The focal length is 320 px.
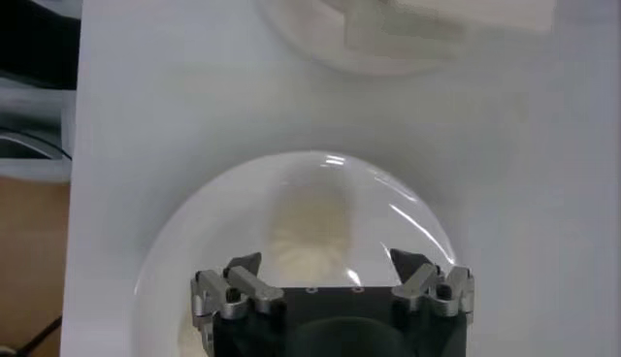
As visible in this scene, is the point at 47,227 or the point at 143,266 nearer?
the point at 143,266

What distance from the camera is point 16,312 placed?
0.928 meters

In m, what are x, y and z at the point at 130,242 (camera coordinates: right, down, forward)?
(-0.172, 0.054, 0.298)

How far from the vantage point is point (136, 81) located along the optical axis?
0.306 meters

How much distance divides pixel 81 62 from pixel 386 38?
30.2cm

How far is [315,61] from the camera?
326mm

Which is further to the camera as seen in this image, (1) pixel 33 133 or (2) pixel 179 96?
(1) pixel 33 133

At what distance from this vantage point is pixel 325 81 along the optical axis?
327mm

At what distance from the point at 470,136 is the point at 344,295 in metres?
0.264

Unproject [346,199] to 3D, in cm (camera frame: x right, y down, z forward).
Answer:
(3.3, 1.4, 31.2)

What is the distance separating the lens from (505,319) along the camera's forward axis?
34.1 cm

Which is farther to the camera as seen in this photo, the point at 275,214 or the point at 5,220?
the point at 5,220

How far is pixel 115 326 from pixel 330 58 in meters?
0.331

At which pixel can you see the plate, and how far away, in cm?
(302,223), 31.0 cm

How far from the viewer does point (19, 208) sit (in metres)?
0.936

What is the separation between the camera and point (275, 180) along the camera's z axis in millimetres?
298

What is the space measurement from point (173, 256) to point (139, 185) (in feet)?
0.251

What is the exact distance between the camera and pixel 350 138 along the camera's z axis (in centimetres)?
32.8
